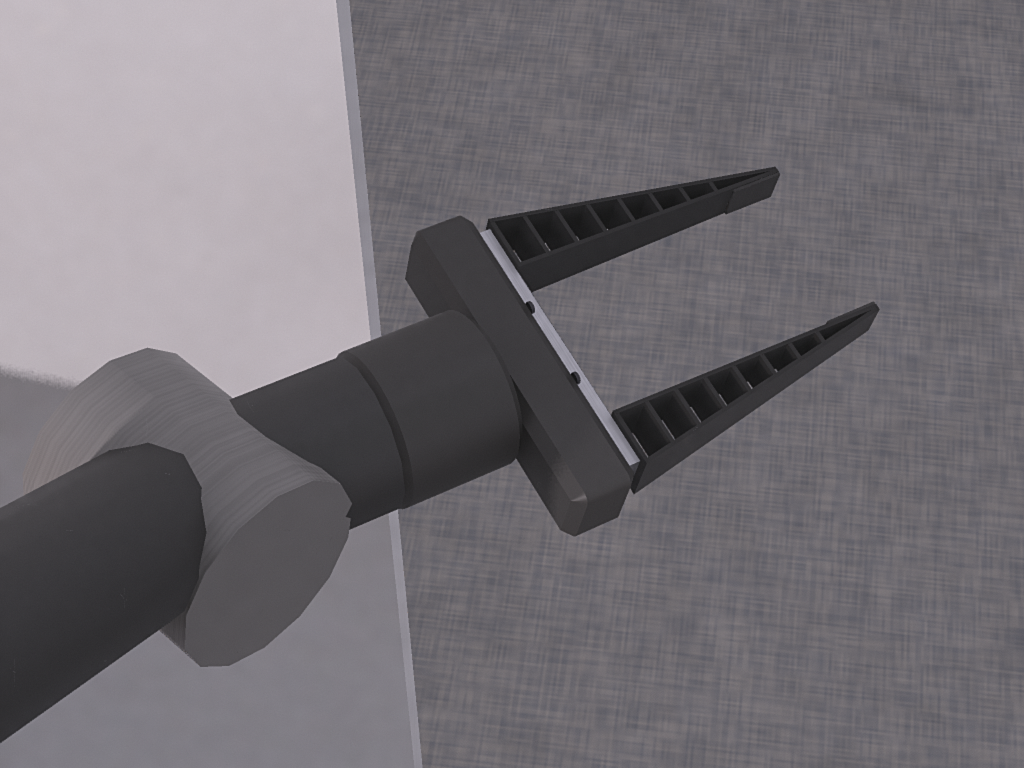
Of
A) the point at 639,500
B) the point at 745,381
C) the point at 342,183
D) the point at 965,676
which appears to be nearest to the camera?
the point at 745,381

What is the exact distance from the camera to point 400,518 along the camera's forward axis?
1856mm

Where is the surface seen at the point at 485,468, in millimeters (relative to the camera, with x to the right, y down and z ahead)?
(-10, 31, 748)

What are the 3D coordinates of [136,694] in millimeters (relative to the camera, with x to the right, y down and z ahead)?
(-228, 189, 1253)

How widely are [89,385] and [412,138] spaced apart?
146.3 centimetres

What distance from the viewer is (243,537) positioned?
0.675 m

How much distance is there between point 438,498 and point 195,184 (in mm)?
1014

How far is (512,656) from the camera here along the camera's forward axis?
5.801 feet

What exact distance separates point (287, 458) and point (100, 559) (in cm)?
9.4

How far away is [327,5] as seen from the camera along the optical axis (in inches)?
30.83

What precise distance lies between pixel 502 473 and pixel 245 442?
1193mm

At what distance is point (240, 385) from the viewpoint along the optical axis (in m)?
0.985

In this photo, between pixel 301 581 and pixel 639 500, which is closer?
pixel 301 581

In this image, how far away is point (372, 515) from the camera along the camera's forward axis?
0.734m

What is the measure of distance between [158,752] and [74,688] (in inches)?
28.33

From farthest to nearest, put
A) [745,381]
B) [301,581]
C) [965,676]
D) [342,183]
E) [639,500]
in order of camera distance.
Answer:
[639,500], [965,676], [342,183], [745,381], [301,581]

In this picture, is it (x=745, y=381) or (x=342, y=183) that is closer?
(x=745, y=381)

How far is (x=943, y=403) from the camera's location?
192.9 cm

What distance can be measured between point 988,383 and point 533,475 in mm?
1267

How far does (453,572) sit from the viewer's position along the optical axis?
1.821 m

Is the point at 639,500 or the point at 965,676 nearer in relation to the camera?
the point at 965,676

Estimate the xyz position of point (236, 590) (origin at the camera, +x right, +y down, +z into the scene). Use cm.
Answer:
(-9.2, 6.9, 69.1)

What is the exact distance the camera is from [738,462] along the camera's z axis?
1890 millimetres
